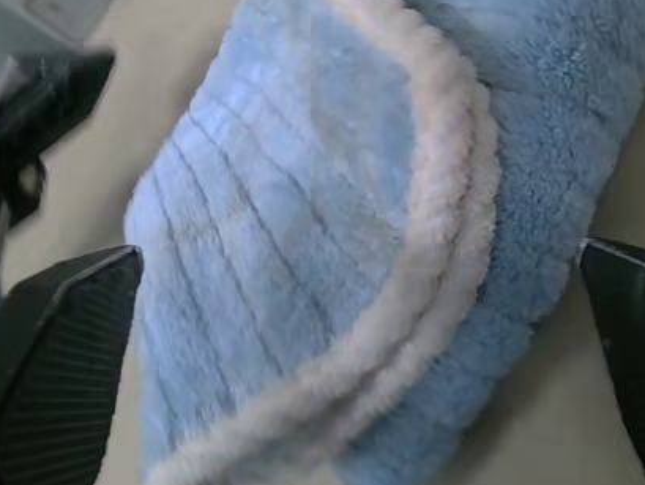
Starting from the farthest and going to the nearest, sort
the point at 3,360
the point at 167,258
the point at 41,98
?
the point at 41,98
the point at 167,258
the point at 3,360

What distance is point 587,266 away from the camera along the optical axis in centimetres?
9.0

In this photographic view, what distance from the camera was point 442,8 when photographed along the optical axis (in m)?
0.112

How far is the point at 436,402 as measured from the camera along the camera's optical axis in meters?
0.104

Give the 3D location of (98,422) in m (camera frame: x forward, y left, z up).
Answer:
(0.082, 0.029, -0.024)

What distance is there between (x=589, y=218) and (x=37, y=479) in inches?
3.42

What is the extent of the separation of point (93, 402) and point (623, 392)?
0.072 m

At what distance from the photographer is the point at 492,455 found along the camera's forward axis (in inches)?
4.46

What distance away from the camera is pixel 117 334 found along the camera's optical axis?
0.299 ft

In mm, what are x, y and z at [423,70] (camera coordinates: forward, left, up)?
(103, -17, 29)

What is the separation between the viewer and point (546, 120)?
0.327 ft

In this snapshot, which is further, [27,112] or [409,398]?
[27,112]

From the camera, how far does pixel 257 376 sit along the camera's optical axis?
0.113 meters

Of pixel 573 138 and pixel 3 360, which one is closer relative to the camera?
pixel 3 360

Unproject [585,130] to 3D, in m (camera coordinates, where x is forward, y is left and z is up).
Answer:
(0.099, -0.042, 0.018)

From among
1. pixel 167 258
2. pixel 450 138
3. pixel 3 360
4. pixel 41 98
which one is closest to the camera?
pixel 3 360

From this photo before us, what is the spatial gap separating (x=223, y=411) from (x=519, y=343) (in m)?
0.056

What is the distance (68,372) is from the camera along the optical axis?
71 millimetres

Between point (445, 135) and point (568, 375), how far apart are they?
47 mm

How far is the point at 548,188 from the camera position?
100mm

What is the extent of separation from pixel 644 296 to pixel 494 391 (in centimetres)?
4.1

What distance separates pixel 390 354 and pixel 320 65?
0.235ft

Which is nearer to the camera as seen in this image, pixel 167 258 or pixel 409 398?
pixel 409 398
